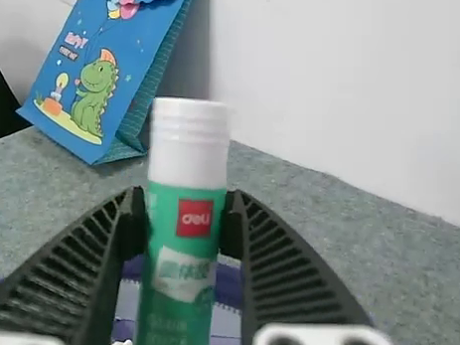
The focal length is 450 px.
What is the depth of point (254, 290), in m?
0.088
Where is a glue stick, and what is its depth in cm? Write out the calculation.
Location: (181, 219)
Edge pixels: (150, 224), (219, 230)
Apparent size = √((219 − 150)² + (230 − 224)²) = 69 px
True size ≈ 1.9 cm
Depth = focal length × true size ÷ apparent size = 450 × 1.9 ÷ 69 = 12.4 cm
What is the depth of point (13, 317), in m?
0.078
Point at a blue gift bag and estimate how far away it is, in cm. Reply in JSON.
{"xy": [117, 55], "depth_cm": 52.5}
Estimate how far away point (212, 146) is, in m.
0.116
